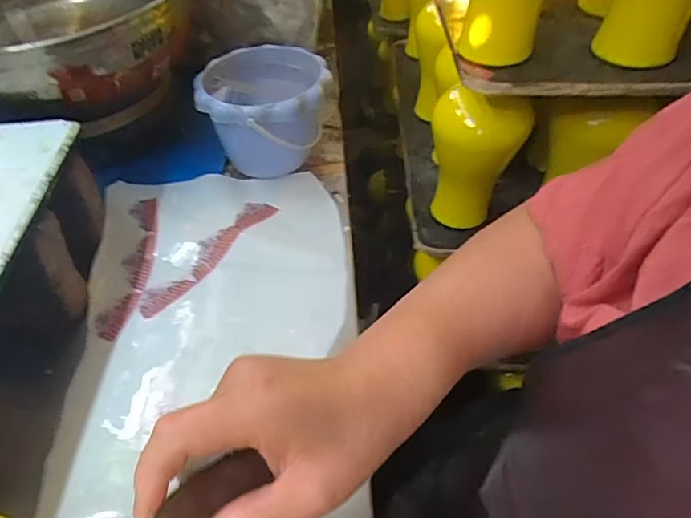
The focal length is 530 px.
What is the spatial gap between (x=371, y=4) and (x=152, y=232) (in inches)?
64.46

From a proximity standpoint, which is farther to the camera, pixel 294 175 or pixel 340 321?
pixel 294 175

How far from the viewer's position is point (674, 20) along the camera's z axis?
498 millimetres

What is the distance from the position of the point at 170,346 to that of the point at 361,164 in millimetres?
828

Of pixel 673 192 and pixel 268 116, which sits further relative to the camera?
pixel 268 116

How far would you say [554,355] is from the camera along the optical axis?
29.6 centimetres

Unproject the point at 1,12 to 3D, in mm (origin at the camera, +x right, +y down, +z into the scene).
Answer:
(-599, -432, 856)

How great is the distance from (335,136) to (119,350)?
41.9 cm

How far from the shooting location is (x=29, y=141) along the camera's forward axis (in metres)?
0.481

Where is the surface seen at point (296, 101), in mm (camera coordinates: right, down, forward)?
(-55, -171, 577)

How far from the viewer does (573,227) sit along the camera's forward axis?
1.110 ft

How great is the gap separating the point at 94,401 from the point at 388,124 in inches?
41.16

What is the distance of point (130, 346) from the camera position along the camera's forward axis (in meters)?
0.478

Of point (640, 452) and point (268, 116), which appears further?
point (268, 116)

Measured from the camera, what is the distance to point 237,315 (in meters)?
0.506

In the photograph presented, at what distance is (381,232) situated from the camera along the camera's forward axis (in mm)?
1186

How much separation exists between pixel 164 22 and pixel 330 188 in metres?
0.268

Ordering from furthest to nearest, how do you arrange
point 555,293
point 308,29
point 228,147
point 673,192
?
point 308,29
point 228,147
point 555,293
point 673,192

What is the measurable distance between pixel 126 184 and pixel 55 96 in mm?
136

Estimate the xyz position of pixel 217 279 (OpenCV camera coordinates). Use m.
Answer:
(-0.134, 0.021, 0.536)

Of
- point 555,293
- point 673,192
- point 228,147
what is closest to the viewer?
point 673,192

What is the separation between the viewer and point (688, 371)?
210 mm

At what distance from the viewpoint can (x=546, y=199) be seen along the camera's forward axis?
37.5cm
